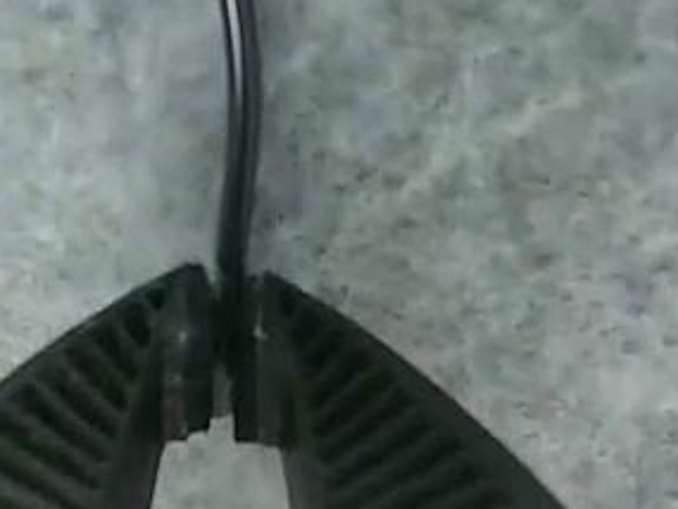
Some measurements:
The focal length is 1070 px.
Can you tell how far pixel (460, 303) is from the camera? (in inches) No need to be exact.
5 inches
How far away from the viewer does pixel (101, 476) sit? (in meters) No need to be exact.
0.10 meters
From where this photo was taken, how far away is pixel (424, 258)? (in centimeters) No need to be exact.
12 centimeters
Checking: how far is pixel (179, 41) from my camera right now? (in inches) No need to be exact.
4 inches
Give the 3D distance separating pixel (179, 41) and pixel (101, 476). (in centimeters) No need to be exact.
4 centimeters
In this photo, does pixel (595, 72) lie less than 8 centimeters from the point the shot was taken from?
no
